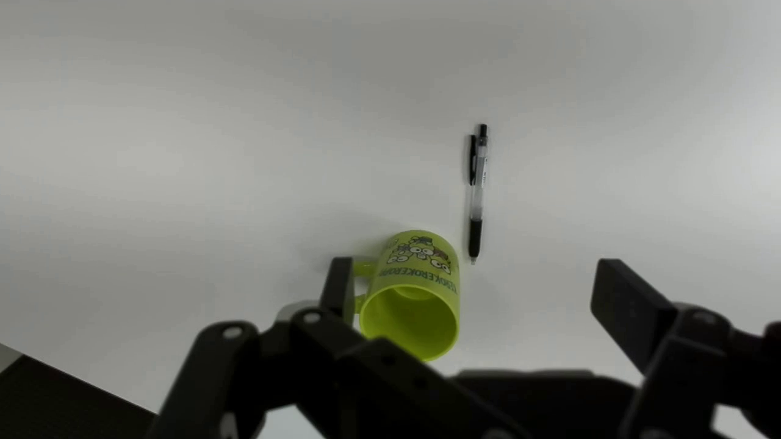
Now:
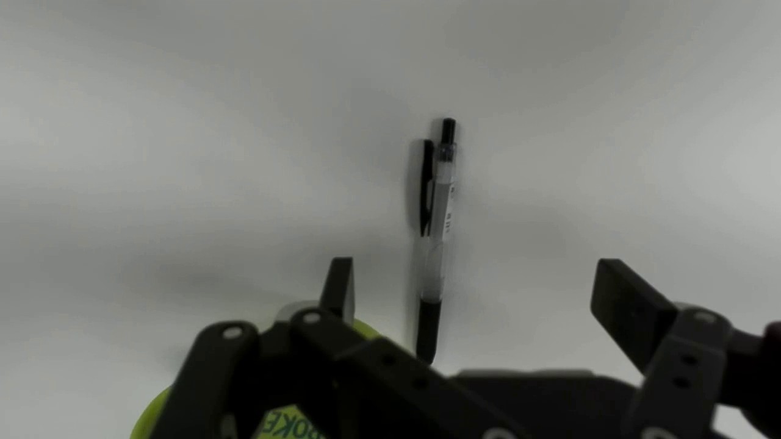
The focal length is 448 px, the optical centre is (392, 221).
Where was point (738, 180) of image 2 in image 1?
[637, 147]
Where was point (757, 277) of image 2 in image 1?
[655, 200]
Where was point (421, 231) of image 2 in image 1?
[470, 182]
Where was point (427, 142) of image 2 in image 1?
[472, 136]
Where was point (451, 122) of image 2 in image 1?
[485, 126]
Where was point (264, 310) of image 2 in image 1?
[384, 230]
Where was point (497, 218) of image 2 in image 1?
[510, 174]
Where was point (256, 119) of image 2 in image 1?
[384, 129]
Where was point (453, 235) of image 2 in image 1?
[487, 184]
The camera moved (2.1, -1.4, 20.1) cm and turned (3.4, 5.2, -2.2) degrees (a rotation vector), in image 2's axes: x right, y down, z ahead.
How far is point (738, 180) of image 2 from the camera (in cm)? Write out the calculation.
Match in image 1: (637, 147)
Lens distortion: small
Corrected for the turn = (637, 147) rotated by (-3.4, -5.2, 2.2) degrees = (587, 185)
Disparity in x = 587 - 738 = -151 px
Pixels from centre = 587 - 392 = 195 px
Depth = (focal length * move right - pixels from centre * move ahead) / disparity = (448 * 2.1 - 195 * 20.1) / (-151) = (940.8 - 3919.5) / (-151) = -2978.7 / (-151) = 19.7 cm
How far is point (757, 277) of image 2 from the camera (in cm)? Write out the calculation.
Match in image 1: (655, 200)
Lens distortion: small
Corrected for the turn = (655, 200) rotated by (-3.4, -5.2, 2.2) degrees = (603, 236)
Disparity in x = 603 - 757 = -154 px
Pixels from centre = 603 - 392 = 211 px
Depth = (focal length * move right - pixels from centre * move ahead) / disparity = (448 * 2.1 - 211 * 20.1) / (-154) = (940.8 - 4241.1) / (-154) = -3300.3 / (-154) = 21.4 cm
